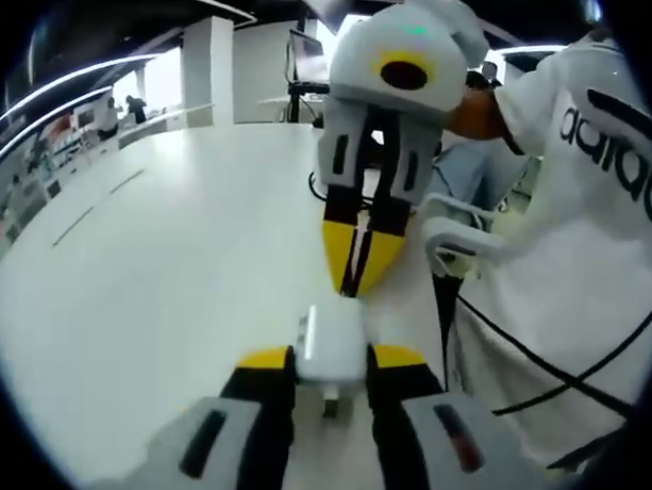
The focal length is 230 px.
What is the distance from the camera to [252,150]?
1.420ft

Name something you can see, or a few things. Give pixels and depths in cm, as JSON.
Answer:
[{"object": "charger adapter", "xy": [332, 345], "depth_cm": 10.2}, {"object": "white table", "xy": [164, 264], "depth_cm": 17.4}]

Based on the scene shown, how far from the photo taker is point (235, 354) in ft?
0.403

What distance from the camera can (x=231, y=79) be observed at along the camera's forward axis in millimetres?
3371

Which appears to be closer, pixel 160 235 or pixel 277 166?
pixel 160 235

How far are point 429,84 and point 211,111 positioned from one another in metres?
4.514

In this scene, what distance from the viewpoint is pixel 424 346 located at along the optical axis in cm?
13.2

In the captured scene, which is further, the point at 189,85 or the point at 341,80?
the point at 189,85

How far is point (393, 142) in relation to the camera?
137mm

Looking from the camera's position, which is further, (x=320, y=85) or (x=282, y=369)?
(x=320, y=85)

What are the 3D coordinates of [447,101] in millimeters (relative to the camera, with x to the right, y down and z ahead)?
(68, -80, 93)

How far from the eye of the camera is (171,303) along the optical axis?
0.144m

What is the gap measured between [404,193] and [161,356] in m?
0.201

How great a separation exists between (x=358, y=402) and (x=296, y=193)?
245 mm

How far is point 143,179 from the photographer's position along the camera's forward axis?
336mm

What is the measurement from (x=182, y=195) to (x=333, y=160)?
0.259 metres

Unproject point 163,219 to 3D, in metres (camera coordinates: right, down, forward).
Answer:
(-0.207, -0.031, 0.229)

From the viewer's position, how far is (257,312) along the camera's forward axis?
0.489ft
